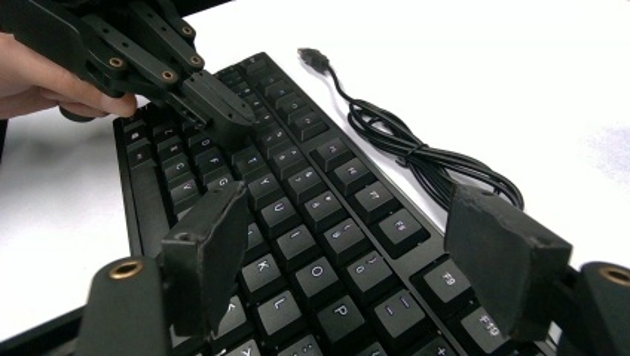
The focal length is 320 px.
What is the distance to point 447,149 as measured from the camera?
0.19m

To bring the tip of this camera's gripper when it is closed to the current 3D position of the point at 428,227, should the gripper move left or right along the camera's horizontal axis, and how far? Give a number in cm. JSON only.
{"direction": "right", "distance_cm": 3.9}

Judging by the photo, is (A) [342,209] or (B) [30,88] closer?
(A) [342,209]

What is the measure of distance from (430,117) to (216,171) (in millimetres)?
137

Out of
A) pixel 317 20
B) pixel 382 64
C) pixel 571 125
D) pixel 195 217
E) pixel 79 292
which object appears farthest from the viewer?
pixel 317 20

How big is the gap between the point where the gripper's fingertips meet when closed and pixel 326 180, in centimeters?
5.2

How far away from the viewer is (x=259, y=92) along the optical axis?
0.744 ft

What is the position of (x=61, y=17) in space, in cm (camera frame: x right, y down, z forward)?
(-11.5, -7.4, 14.6)

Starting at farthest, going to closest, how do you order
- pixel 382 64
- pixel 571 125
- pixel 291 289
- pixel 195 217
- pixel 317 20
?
pixel 317 20
pixel 382 64
pixel 571 125
pixel 291 289
pixel 195 217

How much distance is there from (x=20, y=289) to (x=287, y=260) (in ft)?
0.50

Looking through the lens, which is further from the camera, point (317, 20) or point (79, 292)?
point (317, 20)

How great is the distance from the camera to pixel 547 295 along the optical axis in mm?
65

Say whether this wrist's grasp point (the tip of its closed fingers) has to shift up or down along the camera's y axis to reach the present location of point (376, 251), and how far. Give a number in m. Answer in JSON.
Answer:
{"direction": "down", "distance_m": 0.023}

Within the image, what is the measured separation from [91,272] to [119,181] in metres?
0.07

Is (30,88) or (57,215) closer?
(30,88)

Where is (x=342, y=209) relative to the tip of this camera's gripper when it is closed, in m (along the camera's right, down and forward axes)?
(0.004, 0.008, 0.035)

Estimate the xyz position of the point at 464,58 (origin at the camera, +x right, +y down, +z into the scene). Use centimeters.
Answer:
(11.4, -9.1, 24.4)

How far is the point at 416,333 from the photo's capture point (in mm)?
111

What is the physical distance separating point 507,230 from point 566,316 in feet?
0.06

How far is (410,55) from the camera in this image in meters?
0.26

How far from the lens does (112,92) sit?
16.6 centimetres

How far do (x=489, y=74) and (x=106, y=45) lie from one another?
236 millimetres

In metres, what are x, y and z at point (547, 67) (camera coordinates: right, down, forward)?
(0.161, -0.077, 0.222)

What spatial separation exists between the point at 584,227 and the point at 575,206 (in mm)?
12

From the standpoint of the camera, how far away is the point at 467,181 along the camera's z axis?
0.17 meters

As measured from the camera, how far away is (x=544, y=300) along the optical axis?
0.07 meters

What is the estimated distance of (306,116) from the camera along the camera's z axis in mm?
194
